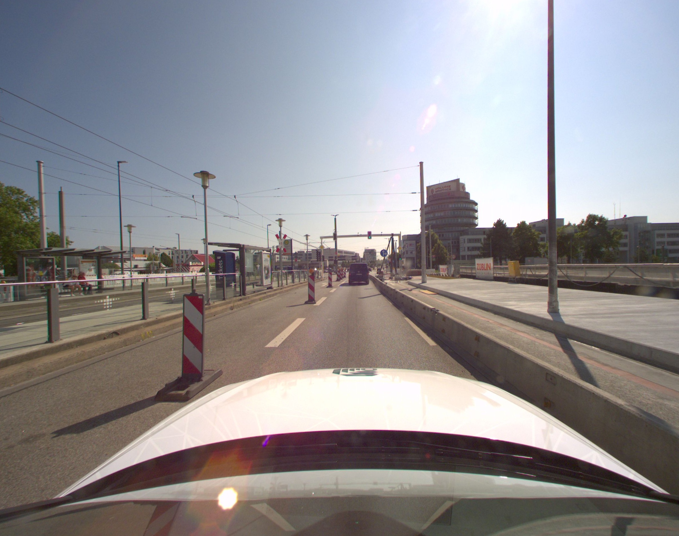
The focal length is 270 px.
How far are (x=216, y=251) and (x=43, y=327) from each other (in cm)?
598

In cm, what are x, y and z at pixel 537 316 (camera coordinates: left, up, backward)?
(-516, -125, -688)

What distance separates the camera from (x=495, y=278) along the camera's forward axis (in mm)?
20786

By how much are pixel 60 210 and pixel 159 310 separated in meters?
33.6

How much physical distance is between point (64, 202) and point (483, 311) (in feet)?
136

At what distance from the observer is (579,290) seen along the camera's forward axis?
1147 cm

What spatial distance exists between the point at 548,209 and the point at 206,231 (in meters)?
10.5

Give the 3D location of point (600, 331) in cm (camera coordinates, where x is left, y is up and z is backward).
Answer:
(-508, -121, -509)

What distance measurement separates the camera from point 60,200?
3038 centimetres

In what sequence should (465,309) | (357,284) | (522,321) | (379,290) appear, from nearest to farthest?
(522,321), (465,309), (379,290), (357,284)

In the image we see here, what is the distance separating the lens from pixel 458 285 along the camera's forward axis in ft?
55.7

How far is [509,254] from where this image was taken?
71961 millimetres

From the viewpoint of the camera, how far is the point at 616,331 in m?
5.01

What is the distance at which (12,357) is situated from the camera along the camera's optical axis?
13.5 ft

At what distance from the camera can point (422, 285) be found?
64.1 feet

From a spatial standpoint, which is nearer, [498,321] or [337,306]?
[498,321]

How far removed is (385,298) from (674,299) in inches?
376

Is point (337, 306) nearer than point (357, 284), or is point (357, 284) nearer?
point (337, 306)

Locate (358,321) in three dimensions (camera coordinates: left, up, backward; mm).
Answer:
(-554, -1459, -7592)

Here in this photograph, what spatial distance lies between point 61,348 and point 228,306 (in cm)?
534

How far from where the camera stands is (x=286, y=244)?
2270cm

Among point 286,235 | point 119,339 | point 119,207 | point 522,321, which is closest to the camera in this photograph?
point 119,339

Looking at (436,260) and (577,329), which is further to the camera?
(436,260)
